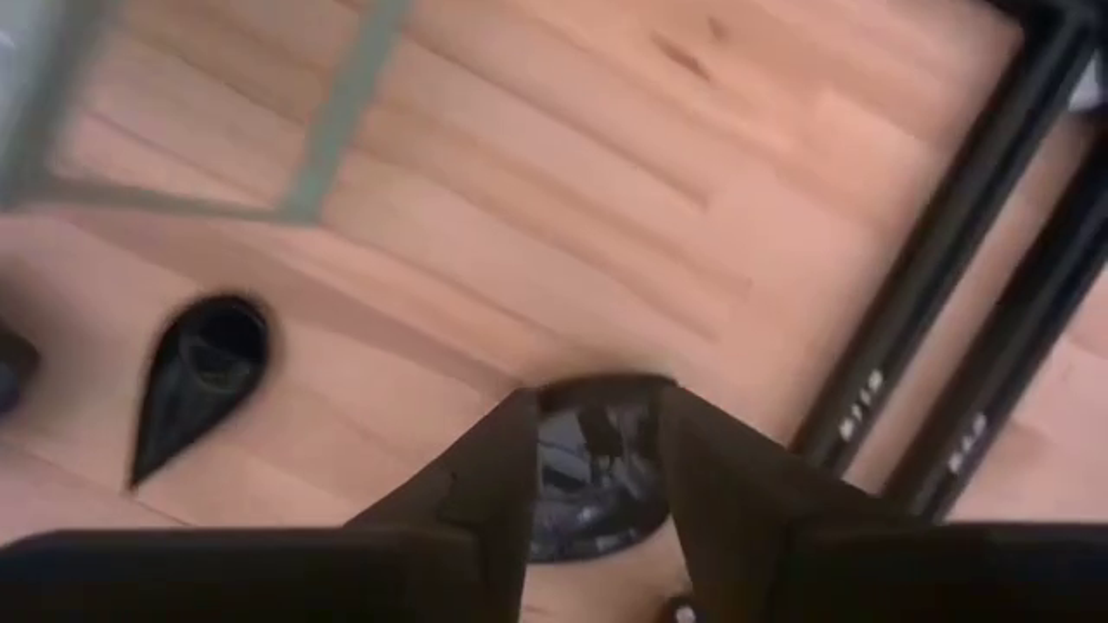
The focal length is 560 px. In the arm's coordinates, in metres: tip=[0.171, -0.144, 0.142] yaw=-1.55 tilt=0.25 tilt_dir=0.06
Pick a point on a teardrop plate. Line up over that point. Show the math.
Teardrop plate: at (198, 381)
Spot straight below the gripper: (576, 318)
Offset right in the image ~ -0.169 m
Offset up in the image ~ -0.026 m
Image right, in the arm's axes = (cos(yaw), sin(yaw)) = (cos(-1.55), sin(-1.55)) = (0.021, -1.000)
Image up, in the arm's axes = (-sin(yaw), cos(yaw)) = (1.000, 0.021)
Move = offset right * image right + offset up * image up = -0.169 * (0.021, -1.000) + (-0.026) * (1.000, 0.021) = (-0.030, 0.168) m
Goal = tip + move = (0.171, -0.144) + (-0.030, 0.168) = (0.141, 0.024) m
Distance to move = sqrt((-0.030)**2 + 0.168**2) = 0.171 m
Lined up already (within 0.02 m)? 0.171 >= 0.02, so no
